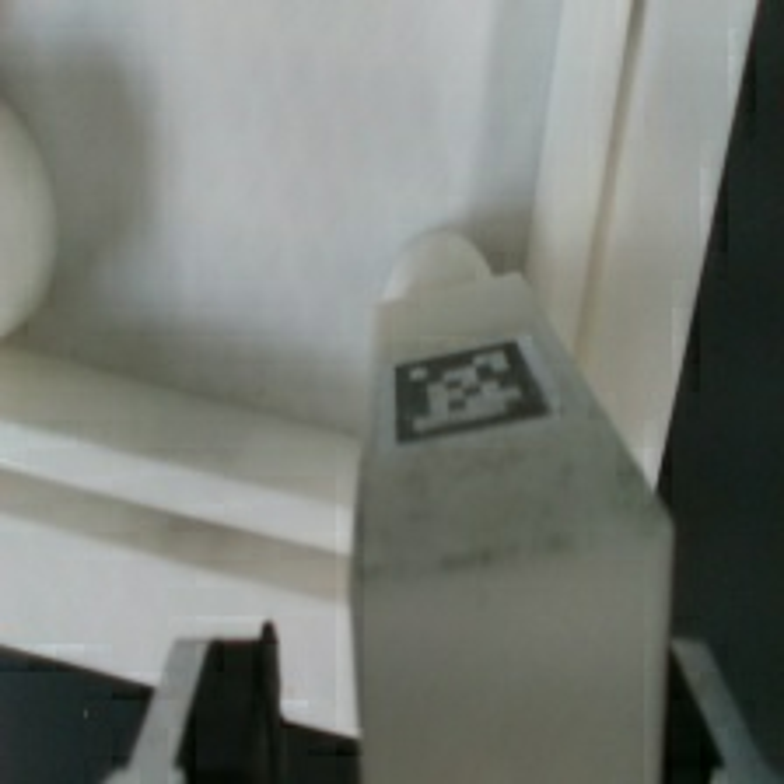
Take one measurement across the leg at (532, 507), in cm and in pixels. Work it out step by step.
Physical size ≈ 3.2 cm
Edges: (358, 507), (659, 507)
Apparent size = 659 − 358 = 301 px
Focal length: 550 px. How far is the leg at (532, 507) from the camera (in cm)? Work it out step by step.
Distance = focal length × physical size / apparent size = 550 × 3.2 / 301 = 5.8 cm
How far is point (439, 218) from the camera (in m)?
0.142
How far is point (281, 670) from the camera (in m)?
0.136
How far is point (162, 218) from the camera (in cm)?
14.1
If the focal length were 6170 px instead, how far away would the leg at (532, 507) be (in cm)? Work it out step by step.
Distance = focal length × physical size / apparent size = 6170 × 3.2 / 301 = 65.6 cm
